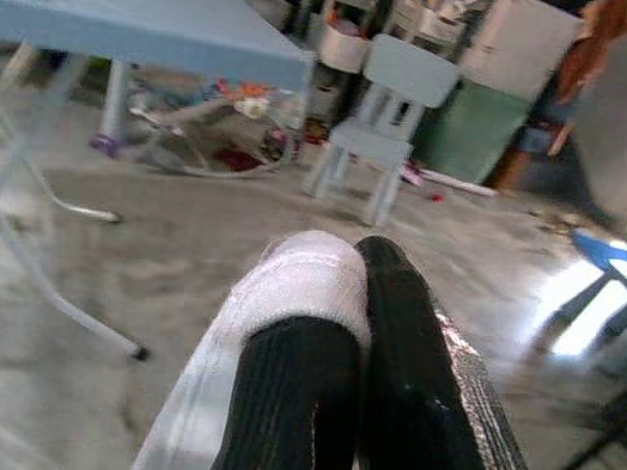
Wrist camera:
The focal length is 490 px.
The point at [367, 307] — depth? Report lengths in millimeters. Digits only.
72
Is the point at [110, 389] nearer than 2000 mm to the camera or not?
Yes
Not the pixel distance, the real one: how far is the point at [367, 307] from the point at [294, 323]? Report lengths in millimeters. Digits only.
14
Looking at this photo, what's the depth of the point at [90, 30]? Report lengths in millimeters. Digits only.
496
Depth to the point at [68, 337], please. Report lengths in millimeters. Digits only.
1021
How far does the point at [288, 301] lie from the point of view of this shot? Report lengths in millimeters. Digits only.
67
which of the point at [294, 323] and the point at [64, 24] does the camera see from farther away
point at [64, 24]
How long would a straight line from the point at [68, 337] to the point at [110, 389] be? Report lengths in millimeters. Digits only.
160
